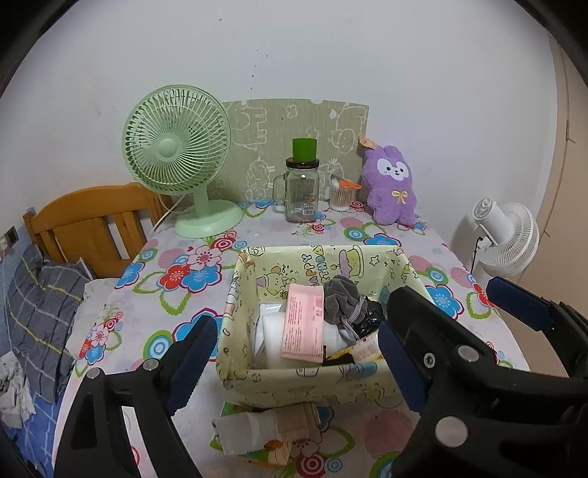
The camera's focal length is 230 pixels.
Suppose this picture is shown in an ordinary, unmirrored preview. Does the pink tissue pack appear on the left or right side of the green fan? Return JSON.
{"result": "right"}
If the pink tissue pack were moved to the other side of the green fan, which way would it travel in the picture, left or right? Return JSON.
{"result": "left"}
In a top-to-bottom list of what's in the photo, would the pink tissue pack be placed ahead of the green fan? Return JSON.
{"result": "no"}
